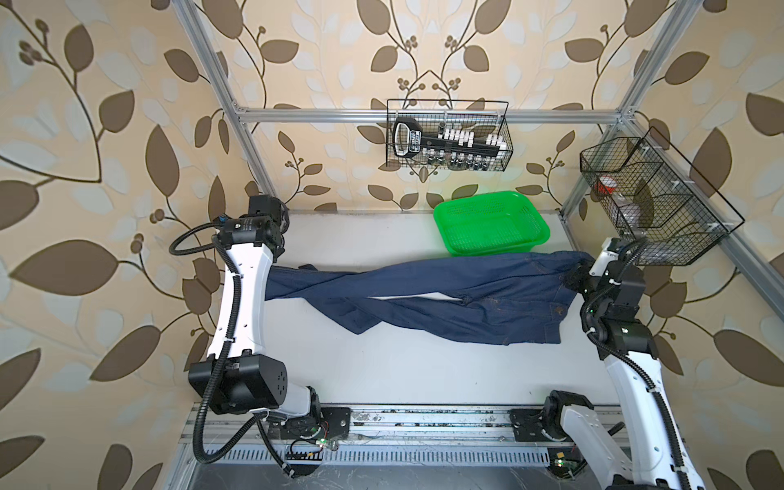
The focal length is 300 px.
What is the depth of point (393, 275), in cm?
84.3
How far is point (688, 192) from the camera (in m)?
0.692
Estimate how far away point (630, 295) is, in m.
0.526
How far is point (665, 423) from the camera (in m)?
0.422
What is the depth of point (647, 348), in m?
0.492
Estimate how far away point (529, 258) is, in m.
0.787
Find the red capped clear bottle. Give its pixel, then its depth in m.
(628, 212), 0.815 m
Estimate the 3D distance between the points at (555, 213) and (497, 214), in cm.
25.5
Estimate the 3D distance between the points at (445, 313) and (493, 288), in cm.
16.3
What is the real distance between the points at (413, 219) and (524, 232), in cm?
43.1
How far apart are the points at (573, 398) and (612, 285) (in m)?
0.308
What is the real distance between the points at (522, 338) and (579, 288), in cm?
28.0
